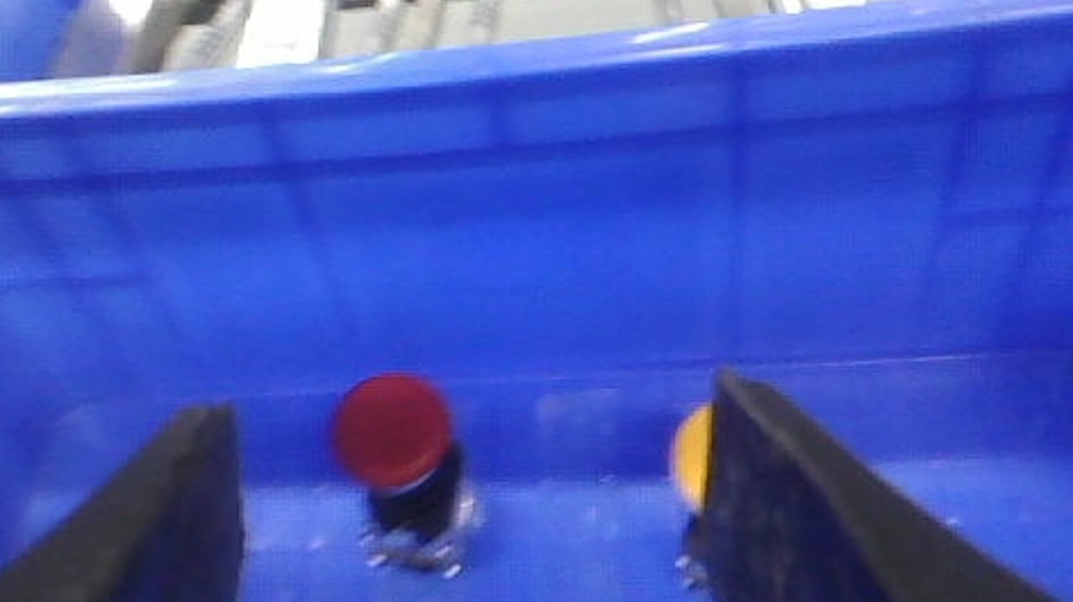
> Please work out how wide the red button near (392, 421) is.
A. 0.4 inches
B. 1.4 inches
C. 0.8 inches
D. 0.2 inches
B
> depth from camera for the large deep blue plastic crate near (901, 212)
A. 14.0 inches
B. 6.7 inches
A
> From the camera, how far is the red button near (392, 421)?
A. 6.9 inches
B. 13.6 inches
B
